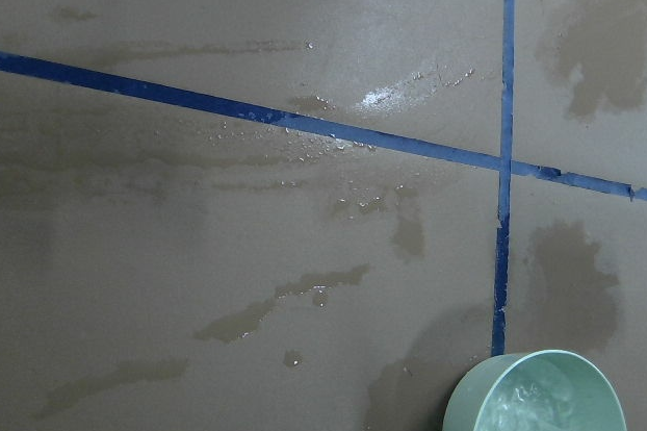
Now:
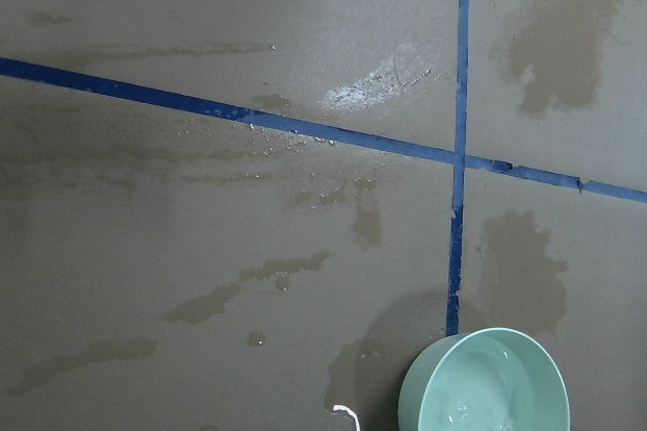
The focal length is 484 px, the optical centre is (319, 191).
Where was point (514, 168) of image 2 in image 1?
[562, 174]
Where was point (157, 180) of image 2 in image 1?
[188, 188]
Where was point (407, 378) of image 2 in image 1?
[452, 402]
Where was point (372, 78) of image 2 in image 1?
[414, 78]
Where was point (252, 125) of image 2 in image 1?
[287, 129]
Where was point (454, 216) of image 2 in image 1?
[499, 226]
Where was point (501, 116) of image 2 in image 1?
[549, 118]
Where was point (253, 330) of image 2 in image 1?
[289, 349]
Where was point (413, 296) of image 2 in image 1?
[457, 312]
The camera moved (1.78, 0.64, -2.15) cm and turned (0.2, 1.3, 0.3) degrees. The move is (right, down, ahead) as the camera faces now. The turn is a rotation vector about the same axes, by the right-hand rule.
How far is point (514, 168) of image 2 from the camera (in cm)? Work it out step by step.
Same point in image 1: (562, 174)
Lens distortion: small
Without the rotation = (562, 174) rotated by (-0.2, -1.3, -0.3) degrees = (548, 175)
Disparity in x = 548 - 514 = 34 px
Pixels from centre = 548 - 319 = 229 px
Depth = (focal length · move right - pixels from centre · move ahead) / disparity = (484 · 1.78 - 229 · (-2.15)) / 34 = (861.52 - (-492.35)) / 34 = 1353.87 / 34 = 39.8 cm
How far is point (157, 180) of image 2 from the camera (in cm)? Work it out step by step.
Same point in image 1: (188, 188)
Lens distortion: small
Without the rotation = (188, 188) rotated by (-0.2, -1.3, -0.3) degrees = (176, 190)
Disparity in x = 176 - 157 = 19 px
Pixels from centre = 176 - 319 = -143 px
Depth = (focal length · move right - pixels from centre · move ahead) / disparity = (484 · 1.78 - (-143) · (-2.15)) / 19 = (861.52 - 307.45) / 19 = 554.07 / 19 = 29.2 cm
